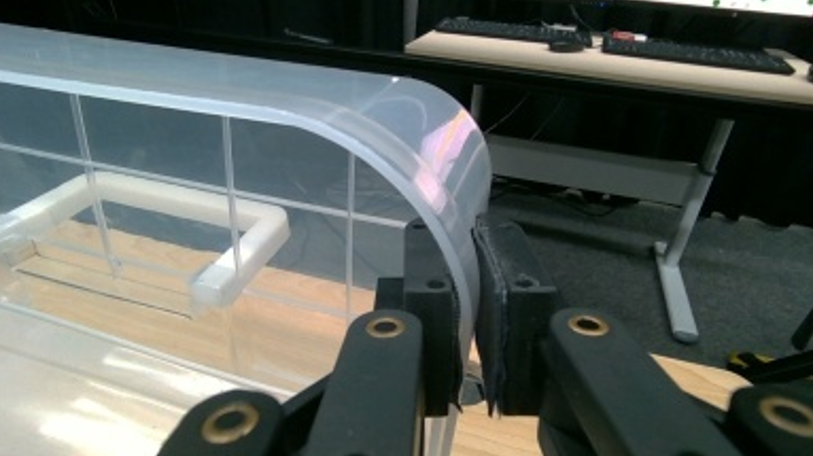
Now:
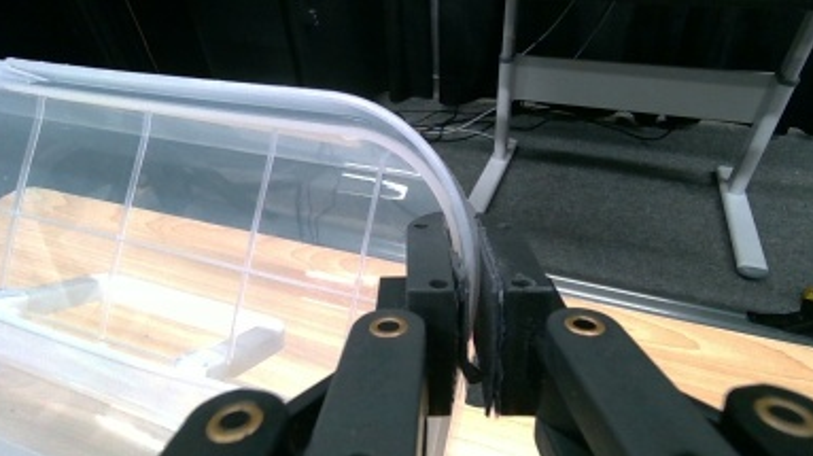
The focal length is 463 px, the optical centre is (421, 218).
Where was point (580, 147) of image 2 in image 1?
[534, 219]
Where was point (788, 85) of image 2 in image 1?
[708, 175]
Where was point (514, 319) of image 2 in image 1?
on the gripper
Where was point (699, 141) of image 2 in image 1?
[638, 219]
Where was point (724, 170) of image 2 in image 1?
[660, 246]
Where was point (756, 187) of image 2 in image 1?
[687, 262]
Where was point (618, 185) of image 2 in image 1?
[568, 255]
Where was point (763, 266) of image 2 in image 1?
[694, 332]
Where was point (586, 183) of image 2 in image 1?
[540, 251]
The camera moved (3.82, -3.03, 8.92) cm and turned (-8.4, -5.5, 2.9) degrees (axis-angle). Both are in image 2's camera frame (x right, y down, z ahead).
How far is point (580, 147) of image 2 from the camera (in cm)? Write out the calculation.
Same point in image 1: (534, 219)
Lens distortion: small
Without the rotation = (534, 219) rotated by (8.4, 5.5, -2.9) degrees = (582, 143)
Shift in y = 143 - 147 = -4 px, too small to triangulate
Estimated depth ≈ 176.4 cm
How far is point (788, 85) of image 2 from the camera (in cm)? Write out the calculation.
Same point in image 1: (708, 175)
Lens distortion: small
Without the rotation = (708, 175) rotated by (8.4, 5.5, -2.9) degrees = (779, 82)
Shift in x = 779 - 788 = -9 px, too small to triangulate
Estimated depth ≈ 122.8 cm
